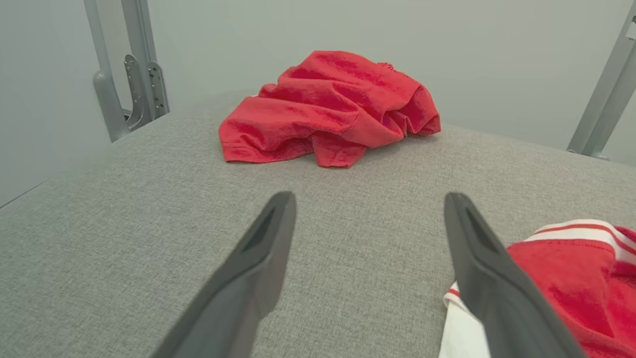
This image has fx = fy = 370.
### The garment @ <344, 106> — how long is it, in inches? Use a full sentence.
The real-world length of the garment @ <344, 106> comes to approximately 8 in.

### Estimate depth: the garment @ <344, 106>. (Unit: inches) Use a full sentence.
The camera's distance to the garment @ <344, 106> comes out to 13 in.

